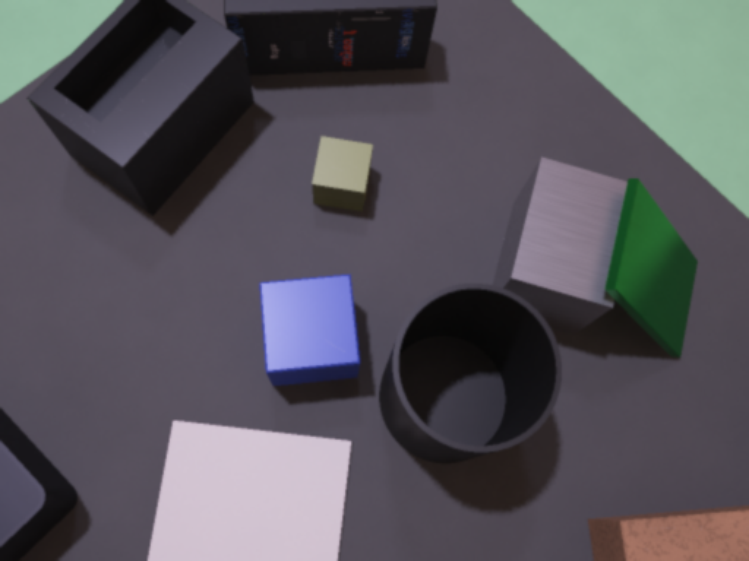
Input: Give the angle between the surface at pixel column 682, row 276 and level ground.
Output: 49°.
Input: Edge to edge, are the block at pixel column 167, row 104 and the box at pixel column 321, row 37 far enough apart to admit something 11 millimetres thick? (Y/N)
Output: N.
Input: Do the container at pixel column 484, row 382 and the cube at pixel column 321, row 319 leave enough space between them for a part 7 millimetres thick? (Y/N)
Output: Y.
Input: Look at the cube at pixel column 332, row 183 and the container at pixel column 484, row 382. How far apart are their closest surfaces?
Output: 71 millimetres.
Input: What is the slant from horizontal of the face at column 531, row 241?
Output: 0°.
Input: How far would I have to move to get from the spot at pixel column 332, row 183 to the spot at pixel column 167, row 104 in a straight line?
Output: 83 millimetres.
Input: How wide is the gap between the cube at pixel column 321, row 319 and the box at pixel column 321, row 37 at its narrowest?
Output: 125 millimetres.
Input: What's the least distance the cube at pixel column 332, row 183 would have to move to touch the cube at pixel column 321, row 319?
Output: 46 millimetres.
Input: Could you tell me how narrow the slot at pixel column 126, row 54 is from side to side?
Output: 28 millimetres.
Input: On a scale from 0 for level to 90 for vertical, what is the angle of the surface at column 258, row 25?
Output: 90°.
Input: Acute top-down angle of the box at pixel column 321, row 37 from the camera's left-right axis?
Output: 4°.
